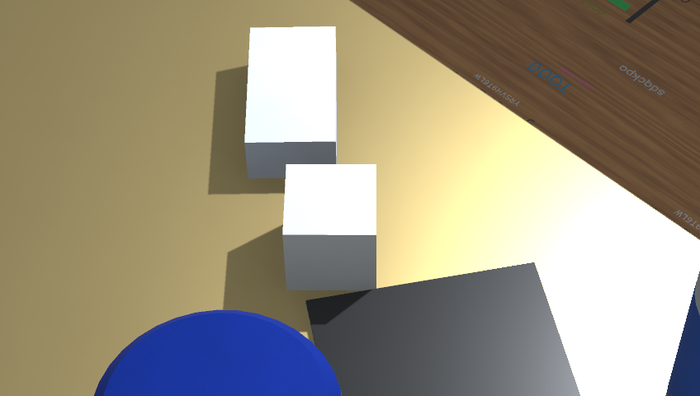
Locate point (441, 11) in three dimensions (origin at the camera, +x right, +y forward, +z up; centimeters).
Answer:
(9.9, 165.1, 20.3)

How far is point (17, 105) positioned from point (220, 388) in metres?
0.268

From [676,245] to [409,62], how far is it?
0.149 m

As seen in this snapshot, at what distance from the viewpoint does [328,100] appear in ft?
2.086

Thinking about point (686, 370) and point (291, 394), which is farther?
point (686, 370)

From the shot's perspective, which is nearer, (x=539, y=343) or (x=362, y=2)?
(x=539, y=343)

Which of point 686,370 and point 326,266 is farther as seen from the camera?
point 326,266

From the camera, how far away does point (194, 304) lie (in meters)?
0.597

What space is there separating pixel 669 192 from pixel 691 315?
997 mm

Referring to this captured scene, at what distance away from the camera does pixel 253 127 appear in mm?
627

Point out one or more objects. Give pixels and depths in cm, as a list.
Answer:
- block (290, 99): 63.6 cm

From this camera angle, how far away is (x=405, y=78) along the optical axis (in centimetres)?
67.5

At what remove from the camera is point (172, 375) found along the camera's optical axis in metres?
0.445

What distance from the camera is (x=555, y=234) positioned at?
617 millimetres

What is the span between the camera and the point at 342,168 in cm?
59.4

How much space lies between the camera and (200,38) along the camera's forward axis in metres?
0.693

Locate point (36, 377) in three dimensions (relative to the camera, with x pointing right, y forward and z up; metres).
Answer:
(-0.119, 0.576, -0.068)

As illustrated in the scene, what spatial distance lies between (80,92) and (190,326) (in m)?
0.242
